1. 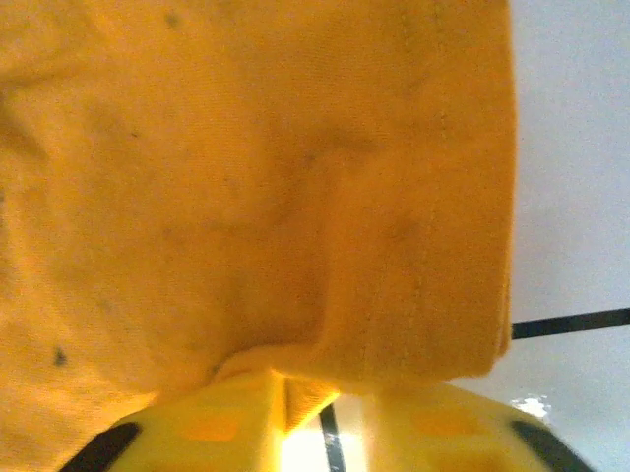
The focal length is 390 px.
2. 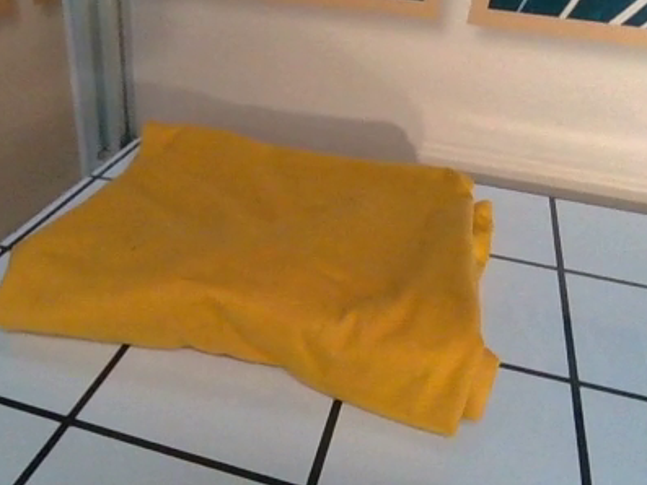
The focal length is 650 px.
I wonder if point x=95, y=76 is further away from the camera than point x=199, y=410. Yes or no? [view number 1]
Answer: yes
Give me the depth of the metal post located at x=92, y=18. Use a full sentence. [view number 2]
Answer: From the lens, the metal post located at x=92, y=18 is about 47.3 centimetres away.
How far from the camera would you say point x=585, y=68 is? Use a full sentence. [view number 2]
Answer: The camera is separated from point x=585, y=68 by 44.7 centimetres.
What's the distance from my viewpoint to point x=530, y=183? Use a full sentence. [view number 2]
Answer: The z-distance from the camera to point x=530, y=183 is 48.5 centimetres.
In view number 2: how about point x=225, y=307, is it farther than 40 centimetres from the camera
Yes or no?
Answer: no
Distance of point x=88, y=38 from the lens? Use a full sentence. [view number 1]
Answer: The camera sees point x=88, y=38 at a depth of 9.2 centimetres.
